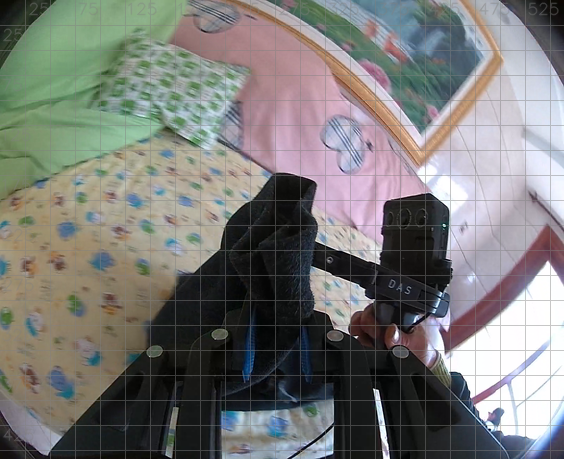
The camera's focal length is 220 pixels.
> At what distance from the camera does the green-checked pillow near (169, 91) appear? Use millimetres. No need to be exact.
approximately 386 millimetres
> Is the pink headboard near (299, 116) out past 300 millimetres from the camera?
yes
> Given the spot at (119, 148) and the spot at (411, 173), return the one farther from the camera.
the spot at (411, 173)
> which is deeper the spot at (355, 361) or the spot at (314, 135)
the spot at (314, 135)
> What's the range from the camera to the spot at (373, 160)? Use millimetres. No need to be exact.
approximately 767 millimetres
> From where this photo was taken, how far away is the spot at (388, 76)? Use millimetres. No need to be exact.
approximately 690 millimetres
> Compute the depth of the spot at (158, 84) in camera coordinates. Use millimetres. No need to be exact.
approximately 362 millimetres
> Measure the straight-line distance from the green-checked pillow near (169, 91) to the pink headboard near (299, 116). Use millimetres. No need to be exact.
approximately 376 millimetres
